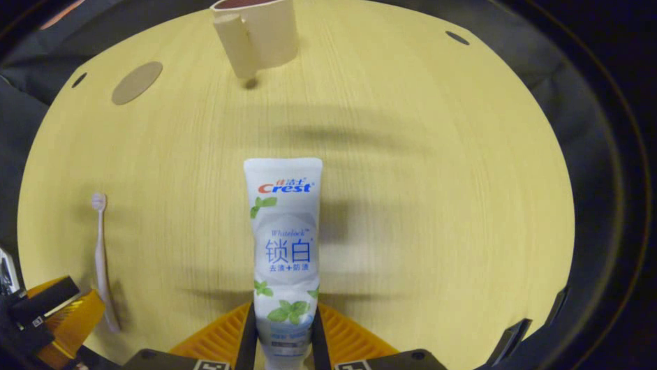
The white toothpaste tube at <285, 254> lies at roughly 0.11m from the camera.
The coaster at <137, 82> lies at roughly 0.21m from the camera.
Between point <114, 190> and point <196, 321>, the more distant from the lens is point <114, 190>.
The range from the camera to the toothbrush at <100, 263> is 0.12m.
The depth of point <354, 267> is 0.16m.
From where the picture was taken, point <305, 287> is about 0.10m away.
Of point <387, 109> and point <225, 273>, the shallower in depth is point <225, 273>.
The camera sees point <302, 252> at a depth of 0.11m.
